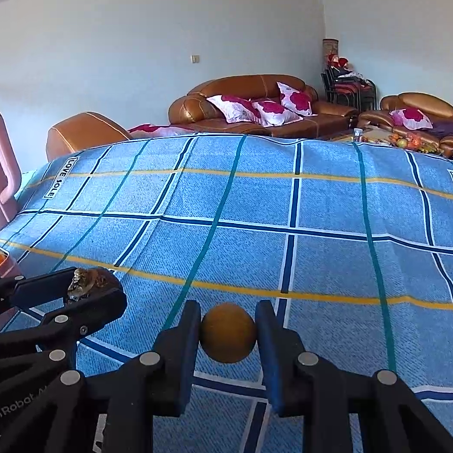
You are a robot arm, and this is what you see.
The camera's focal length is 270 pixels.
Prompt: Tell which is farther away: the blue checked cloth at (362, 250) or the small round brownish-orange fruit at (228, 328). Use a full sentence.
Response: Of the two, the blue checked cloth at (362, 250) and the small round brownish-orange fruit at (228, 328), the farther is the blue checked cloth.

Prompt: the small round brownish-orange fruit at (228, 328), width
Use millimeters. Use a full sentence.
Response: The small round brownish-orange fruit at (228, 328) measures 25 millimeters across.

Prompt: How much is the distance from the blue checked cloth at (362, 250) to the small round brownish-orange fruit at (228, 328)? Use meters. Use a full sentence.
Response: Measured in 3D, the distance from the blue checked cloth at (362, 250) to the small round brownish-orange fruit at (228, 328) is 0.168 meters.

